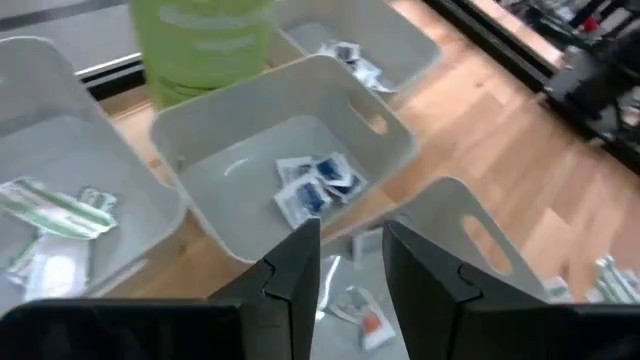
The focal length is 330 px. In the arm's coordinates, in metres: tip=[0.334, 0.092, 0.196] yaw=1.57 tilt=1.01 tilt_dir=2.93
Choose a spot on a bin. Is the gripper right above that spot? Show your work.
Bin: pixel (301, 111)
Where the gripper would land: (261, 338)
Error right in the image ≈ 0.015 m
Error up in the image ≈ 0.234 m
Image right, in the arm's axes = (cos(yaw), sin(yaw)) = (cos(1.57), sin(1.57)) = (0.001, 1.000)
Image up, in the arm's axes = (-sin(yaw), cos(yaw)) = (-1.000, 0.001)
Move = error right × image right + error up × image up = 0.015 × (0.001, 1.000) + 0.234 × (-1.000, 0.001) = (-0.234, 0.015) m
Goal = tip + move = (0.334, 0.092) + (-0.234, 0.015) = (0.100, 0.107) m
Distance to move = √((-0.234)² + 0.015²) = 0.234 m
Lined up (within 0.02 m)? 0.234 ≥ 0.02, so no
